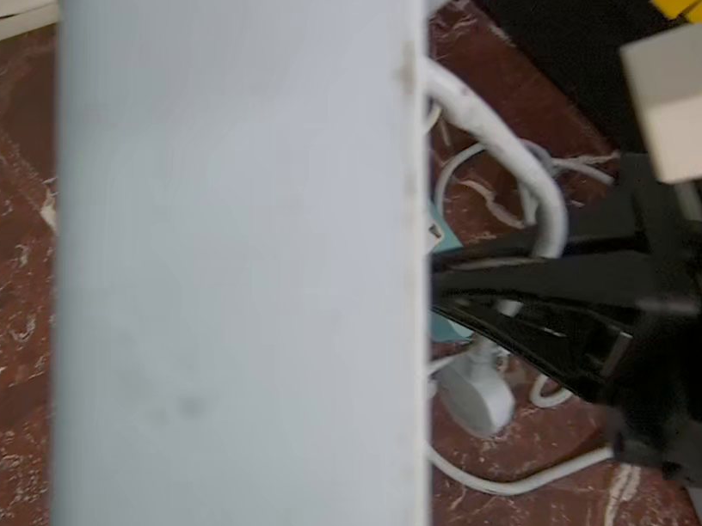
Prompt: Compared with point (497,34), is point (568,431) closer to the camera? Answer yes or no.
Response: Yes.

Prompt: What is the distance between the camera and point (570,217)? Roughly is fine. Don't use digits.
Response: Two hundred fifty millimetres.

Prompt: Depth ordering question: point (545,314) in front of point (19,510) relative to the camera? Answer yes or no.
Response: Yes.

Prompt: How far does the camera sit from point (166,198)? Roughly is fine. Don't use digits.
Response: Forty-eight millimetres.

Prompt: Camera-to-point (288,101) range? Roughly is fine. Don't use digits.
Response: Fifty millimetres.

